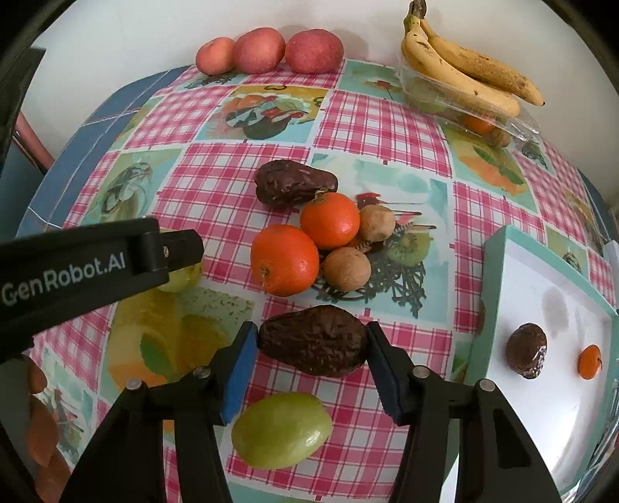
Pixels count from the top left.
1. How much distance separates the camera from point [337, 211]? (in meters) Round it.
0.13
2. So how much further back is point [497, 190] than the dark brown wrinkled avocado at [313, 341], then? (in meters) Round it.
0.07
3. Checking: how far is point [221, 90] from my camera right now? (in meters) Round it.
0.23
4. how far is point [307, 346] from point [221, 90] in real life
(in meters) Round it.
0.32
